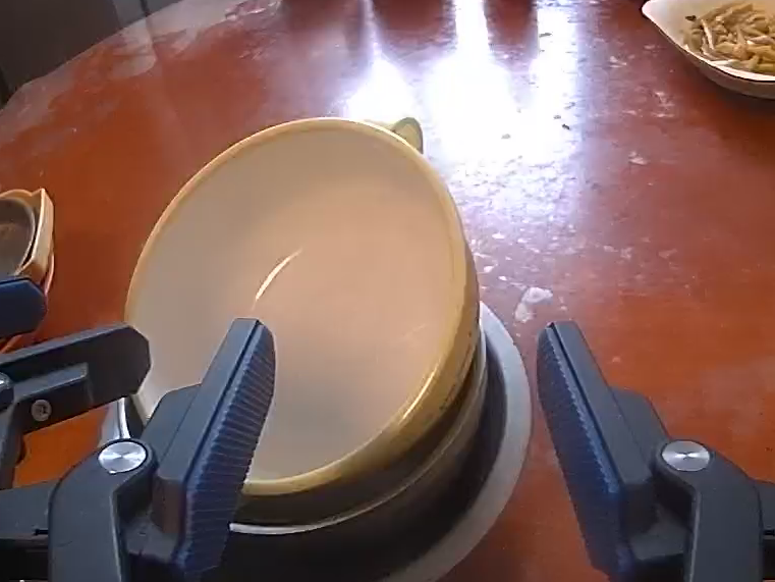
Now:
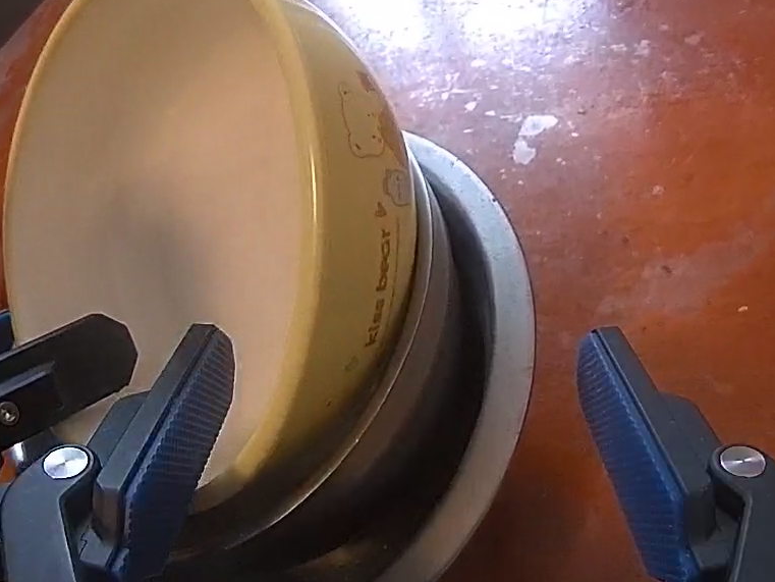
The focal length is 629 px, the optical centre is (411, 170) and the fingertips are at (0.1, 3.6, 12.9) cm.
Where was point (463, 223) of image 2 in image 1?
[493, 355]
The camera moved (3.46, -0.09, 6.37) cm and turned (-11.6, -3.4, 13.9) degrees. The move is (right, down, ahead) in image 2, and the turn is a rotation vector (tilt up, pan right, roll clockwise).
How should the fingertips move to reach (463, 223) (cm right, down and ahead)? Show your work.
In image 1: (493, 355)
Lens distortion: small
With the camera's turn undone = (493, 355) rotated by (11.6, 3.4, -13.9) degrees = (554, 197)
Parallax in x = 554 - 463 = 91 px
Pixels from centre = 554 - 411 = 143 px
Depth = (focal length * move right - pixels from centre * move ahead) / parallax = (629 * 3.46 - 143 * 6.37) / 91 = (2176.34 - 910.91) / 91 = 1265.43 / 91 = 13.9 cm
Right of the camera = (x - centre x) * depth / focal length = (463 - 411) * 13.9 / 629 = 1.1 cm
Down from the camera = (y - centre y) * depth / focal length = (223 - 170) * 13.9 / 629 = 1.2 cm
Offset = (right, down, depth) - fingertips = (1.1, 1.2, 13.9) - (0.1, 3.6, 12.9) = (1.0, -2.4, 1.0) cm
Would the fingertips close on that exact spot? no
